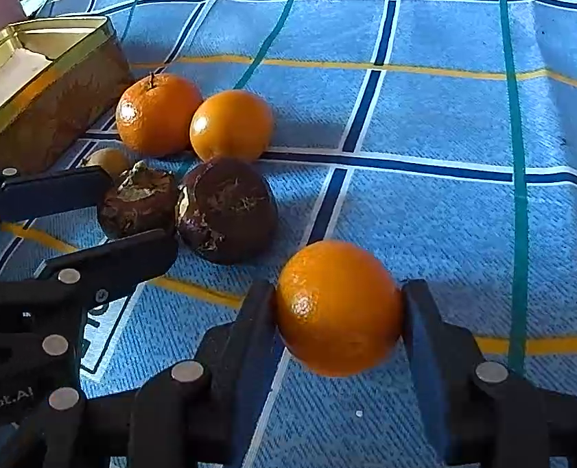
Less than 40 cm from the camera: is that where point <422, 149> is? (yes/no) Yes.
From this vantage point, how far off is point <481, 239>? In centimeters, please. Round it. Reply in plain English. The estimated depth of point <481, 239> from the camera is 15 cm.
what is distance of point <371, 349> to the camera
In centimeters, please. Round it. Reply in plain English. The z-distance from the camera to point <371, 349> is 10 cm.
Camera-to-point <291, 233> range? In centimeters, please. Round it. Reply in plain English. From where the picture was taken, point <291, 233> is about 17 cm away.
